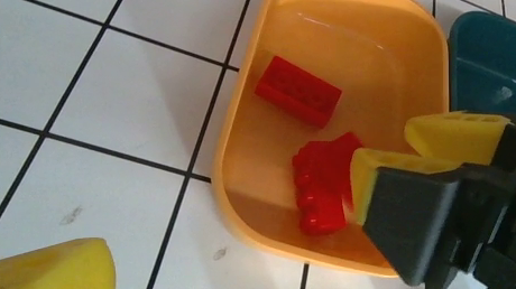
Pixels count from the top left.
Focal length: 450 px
Q: Hey, is the hand aimed at the orange tub near x=344, y=28 to within about 0.026 meters?
A: no
